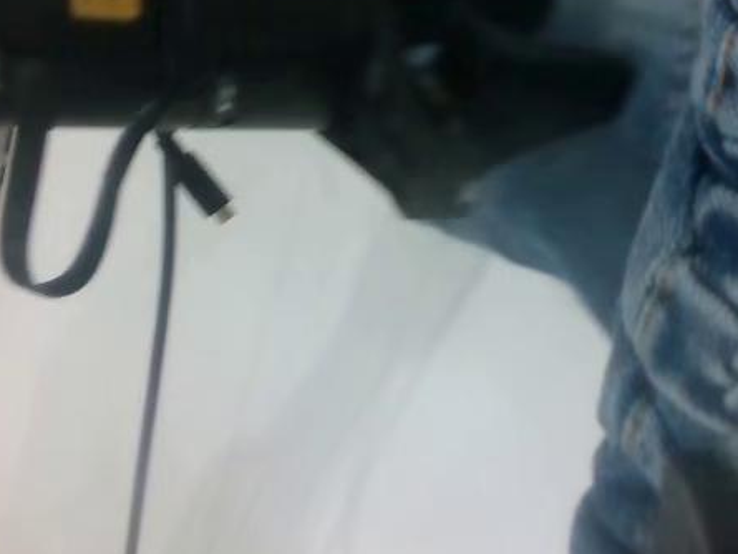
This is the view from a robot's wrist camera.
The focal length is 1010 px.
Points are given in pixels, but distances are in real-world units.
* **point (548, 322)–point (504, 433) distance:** 4.5 cm
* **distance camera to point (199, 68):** 25.5 cm
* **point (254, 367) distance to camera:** 50.3 cm
